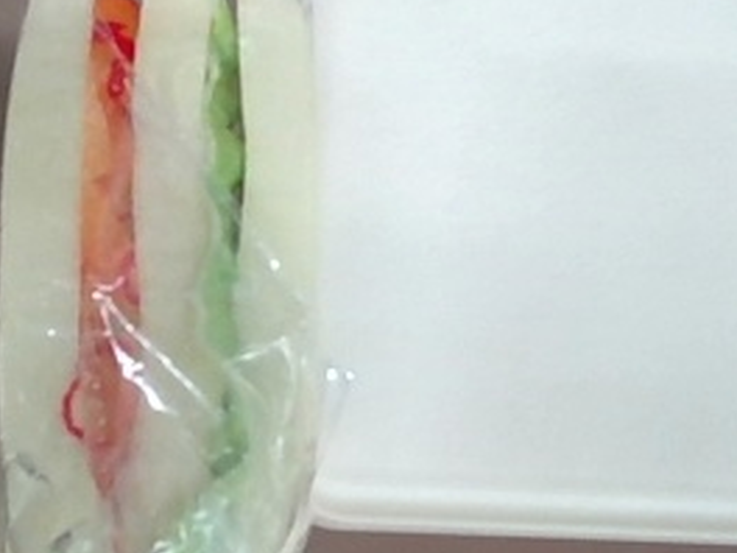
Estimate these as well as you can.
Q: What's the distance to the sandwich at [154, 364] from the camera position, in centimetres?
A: 13.6 centimetres
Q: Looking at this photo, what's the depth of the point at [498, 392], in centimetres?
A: 41.3 centimetres
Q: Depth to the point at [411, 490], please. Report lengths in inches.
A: 16.6 inches
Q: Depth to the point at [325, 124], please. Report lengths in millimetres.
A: 375 millimetres
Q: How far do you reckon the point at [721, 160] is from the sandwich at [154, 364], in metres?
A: 0.305 metres
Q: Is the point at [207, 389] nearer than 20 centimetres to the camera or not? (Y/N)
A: Y
